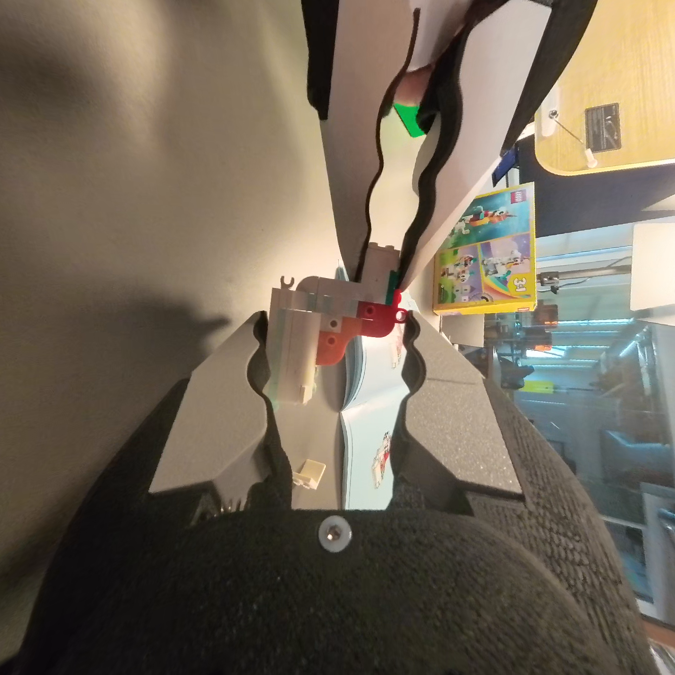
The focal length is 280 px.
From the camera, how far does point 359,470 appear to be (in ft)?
0.826

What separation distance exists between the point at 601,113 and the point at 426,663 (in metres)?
0.638

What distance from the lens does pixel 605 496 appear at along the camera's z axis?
14.720ft

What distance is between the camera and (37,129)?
8.9 cm

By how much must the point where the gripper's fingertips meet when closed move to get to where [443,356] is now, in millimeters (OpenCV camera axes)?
(38, 20, -53)

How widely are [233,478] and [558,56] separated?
16.3cm

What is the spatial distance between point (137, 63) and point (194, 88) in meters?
0.025

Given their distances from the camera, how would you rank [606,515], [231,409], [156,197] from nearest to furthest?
[231,409] → [156,197] → [606,515]

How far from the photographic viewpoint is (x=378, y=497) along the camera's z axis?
0.940 ft

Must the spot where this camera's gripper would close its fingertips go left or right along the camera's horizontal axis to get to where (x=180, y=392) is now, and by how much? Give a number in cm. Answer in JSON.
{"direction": "left", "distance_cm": 4.7}

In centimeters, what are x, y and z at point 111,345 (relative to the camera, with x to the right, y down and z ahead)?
(-8.3, 0.3, 10.5)

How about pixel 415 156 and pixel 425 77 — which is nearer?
pixel 425 77

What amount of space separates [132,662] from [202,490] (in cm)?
2.6

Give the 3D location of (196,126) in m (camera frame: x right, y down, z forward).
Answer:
(-0.066, -0.099, 0.133)

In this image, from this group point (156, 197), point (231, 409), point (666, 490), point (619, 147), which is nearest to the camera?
point (231, 409)

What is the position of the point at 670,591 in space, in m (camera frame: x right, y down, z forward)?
(4.459, 3.399, 3.795)

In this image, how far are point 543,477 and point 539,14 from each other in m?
0.138

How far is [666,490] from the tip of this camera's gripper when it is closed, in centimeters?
612.5

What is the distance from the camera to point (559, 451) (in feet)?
16.023

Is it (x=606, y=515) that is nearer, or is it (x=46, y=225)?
(x=46, y=225)

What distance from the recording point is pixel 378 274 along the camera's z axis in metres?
0.130

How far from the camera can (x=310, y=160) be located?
0.205 metres

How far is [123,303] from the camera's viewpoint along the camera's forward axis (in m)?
0.108

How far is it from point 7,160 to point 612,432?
6550mm

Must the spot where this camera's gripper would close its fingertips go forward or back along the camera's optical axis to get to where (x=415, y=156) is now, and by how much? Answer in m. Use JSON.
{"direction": "forward", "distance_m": 0.253}

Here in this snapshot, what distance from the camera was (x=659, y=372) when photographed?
3.756 m

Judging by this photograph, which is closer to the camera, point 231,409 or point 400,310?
point 231,409
